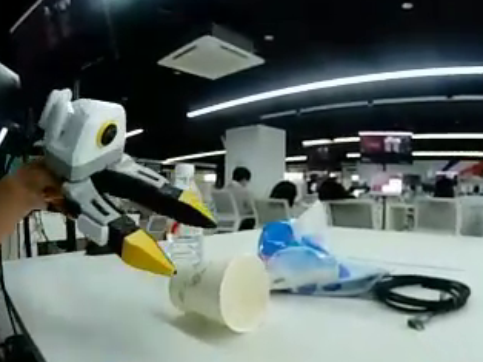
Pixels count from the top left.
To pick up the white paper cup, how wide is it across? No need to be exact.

6 cm, roughly.

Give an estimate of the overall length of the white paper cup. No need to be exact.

Roughly 10 cm.

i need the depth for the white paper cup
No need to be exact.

29 cm from the camera.

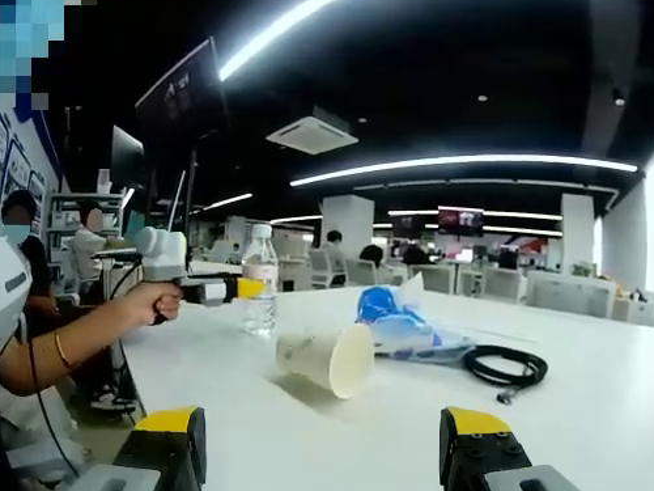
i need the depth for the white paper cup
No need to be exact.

25 cm from the camera.

